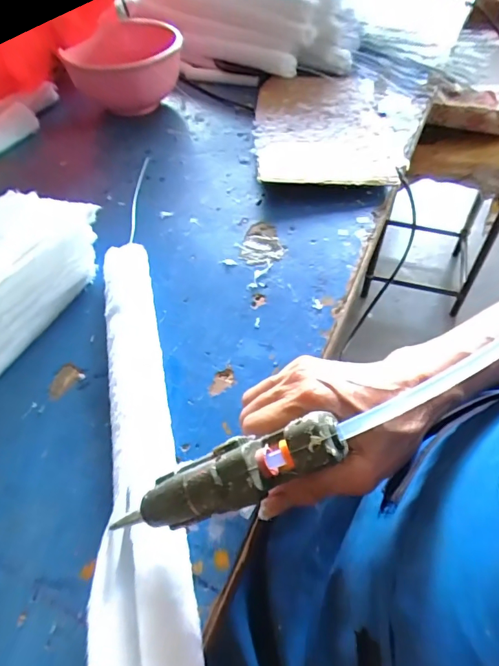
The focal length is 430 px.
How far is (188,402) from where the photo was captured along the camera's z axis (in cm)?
31.2

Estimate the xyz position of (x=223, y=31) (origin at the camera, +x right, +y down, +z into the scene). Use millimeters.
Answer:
(-37, -436, 620)

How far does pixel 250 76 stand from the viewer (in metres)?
0.602

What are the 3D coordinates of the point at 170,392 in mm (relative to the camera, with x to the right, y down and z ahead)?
(-58, 44, 316)

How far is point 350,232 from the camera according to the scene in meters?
0.418

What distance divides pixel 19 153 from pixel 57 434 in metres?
0.411

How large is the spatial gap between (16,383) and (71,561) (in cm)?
14.0

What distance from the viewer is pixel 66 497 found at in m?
0.273

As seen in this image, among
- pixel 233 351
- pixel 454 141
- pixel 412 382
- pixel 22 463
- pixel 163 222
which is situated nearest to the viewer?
pixel 412 382

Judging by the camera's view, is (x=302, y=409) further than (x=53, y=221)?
No

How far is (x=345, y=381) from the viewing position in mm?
241

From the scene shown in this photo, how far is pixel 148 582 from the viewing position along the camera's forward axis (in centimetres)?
22.3

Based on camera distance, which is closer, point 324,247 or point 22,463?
point 22,463

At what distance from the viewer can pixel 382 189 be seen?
1.468 feet

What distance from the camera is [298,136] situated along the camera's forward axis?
0.507 meters

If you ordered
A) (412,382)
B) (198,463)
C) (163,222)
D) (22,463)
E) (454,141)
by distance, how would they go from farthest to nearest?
1. (454,141)
2. (163,222)
3. (22,463)
4. (412,382)
5. (198,463)

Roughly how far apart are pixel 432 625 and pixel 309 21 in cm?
66.3

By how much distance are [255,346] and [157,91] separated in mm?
384

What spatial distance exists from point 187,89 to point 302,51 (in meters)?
0.170

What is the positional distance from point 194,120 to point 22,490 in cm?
49.2

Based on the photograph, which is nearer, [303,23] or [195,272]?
[195,272]

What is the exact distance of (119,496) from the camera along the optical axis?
25.0 cm

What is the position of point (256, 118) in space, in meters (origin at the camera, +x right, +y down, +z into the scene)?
(0.009, -0.270, 0.541)
